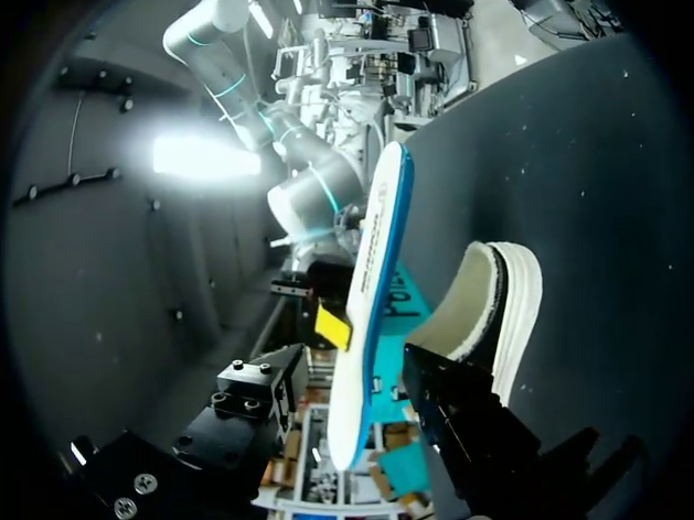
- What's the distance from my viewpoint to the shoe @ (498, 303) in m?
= 0.15
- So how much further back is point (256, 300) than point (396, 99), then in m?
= 1.92
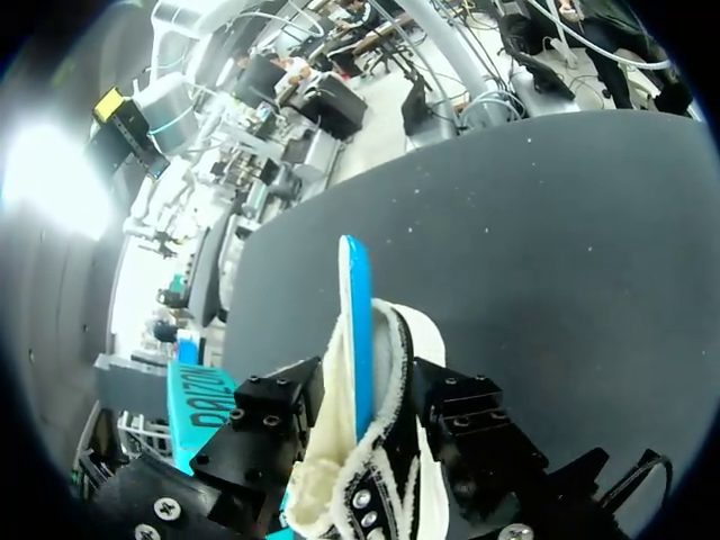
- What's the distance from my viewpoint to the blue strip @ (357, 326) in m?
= 0.11
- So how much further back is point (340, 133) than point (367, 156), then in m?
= 0.27
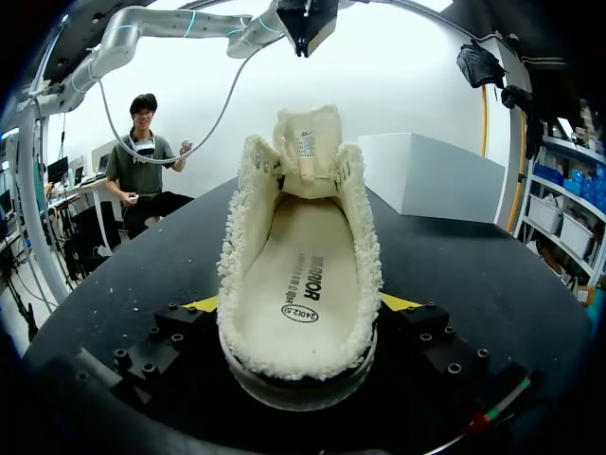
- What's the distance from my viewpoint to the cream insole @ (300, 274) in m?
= 0.12
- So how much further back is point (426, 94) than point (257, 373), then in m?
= 1.09
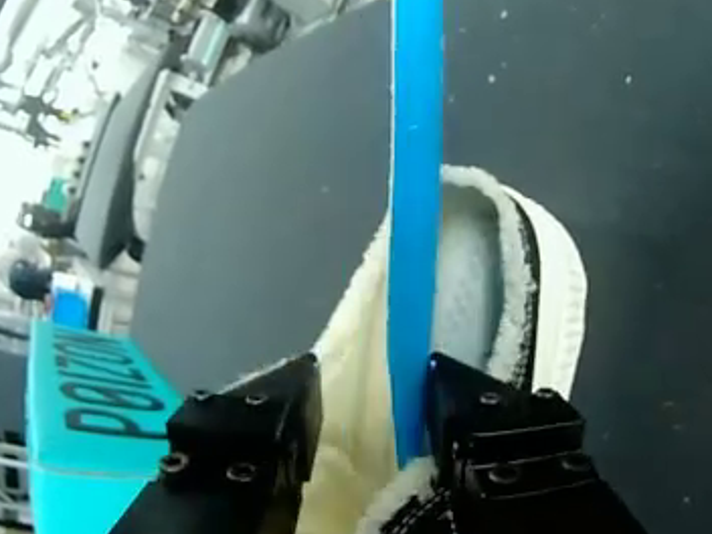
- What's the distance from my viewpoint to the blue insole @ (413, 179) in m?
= 0.09
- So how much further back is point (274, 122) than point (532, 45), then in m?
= 0.18
